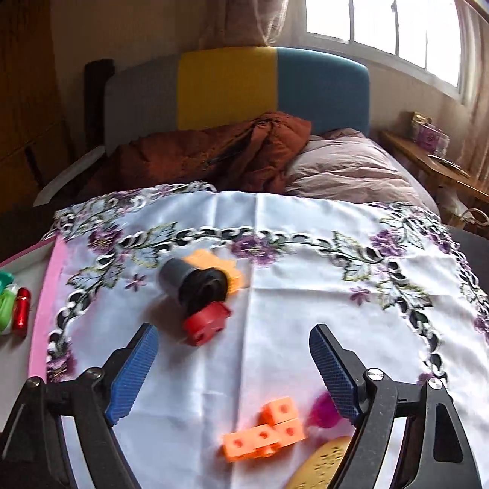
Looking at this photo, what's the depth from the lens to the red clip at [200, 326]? That's 189 mm.
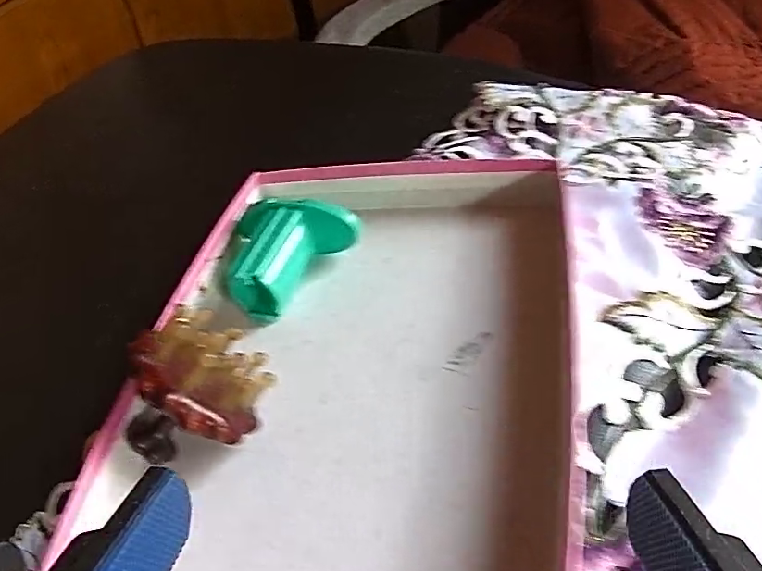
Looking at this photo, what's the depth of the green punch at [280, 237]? That's 282 mm.
